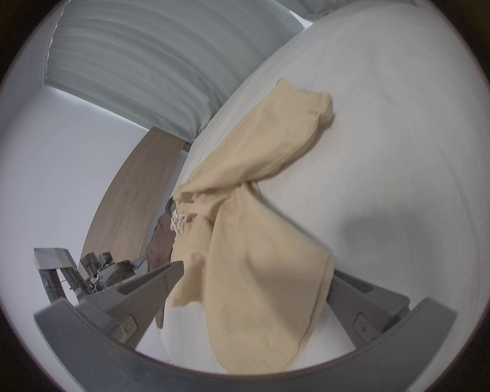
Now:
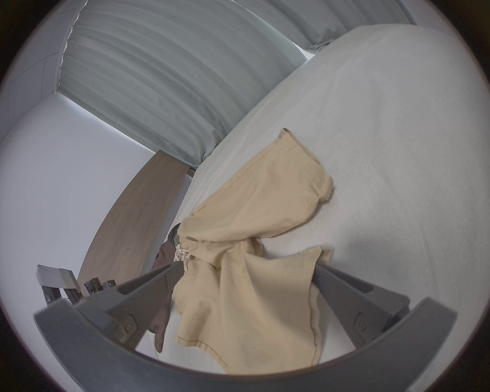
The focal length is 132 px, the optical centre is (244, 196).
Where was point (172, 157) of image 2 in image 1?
[167, 133]
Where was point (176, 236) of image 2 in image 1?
[173, 204]
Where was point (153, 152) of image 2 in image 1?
[147, 130]
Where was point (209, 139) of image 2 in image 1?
[204, 110]
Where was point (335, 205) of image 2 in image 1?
[337, 128]
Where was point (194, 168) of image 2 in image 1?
[189, 143]
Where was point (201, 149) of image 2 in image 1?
[196, 122]
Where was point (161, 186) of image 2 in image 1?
[157, 162]
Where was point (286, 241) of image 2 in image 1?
[286, 172]
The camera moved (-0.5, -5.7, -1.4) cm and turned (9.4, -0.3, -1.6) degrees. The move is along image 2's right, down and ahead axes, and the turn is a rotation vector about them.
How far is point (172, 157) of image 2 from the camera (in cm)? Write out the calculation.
Same point in image 1: (167, 133)
Lens distortion: too large to triangulate
Depth ~ 127.7 cm
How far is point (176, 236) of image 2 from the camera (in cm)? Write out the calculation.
Same point in image 1: (173, 204)
Lens distortion: too large to triangulate
Depth ~ 48.3 cm
